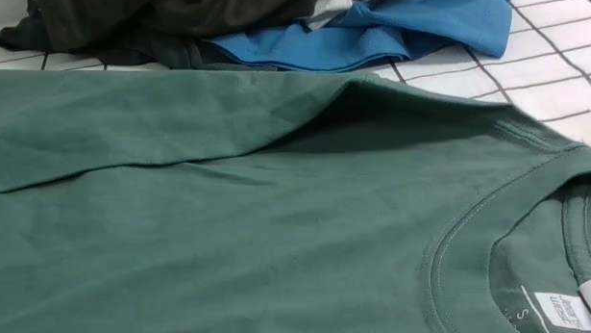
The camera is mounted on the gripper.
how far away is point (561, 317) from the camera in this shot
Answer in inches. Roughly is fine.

I'd estimate 13 in.

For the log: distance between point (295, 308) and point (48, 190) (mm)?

Around 185 mm.

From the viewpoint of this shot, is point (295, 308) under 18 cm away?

No

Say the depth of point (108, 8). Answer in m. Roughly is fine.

I'd say 0.62 m.

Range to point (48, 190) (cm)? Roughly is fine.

48 cm from the camera.

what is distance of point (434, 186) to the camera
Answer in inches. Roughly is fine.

17 in, roughly.

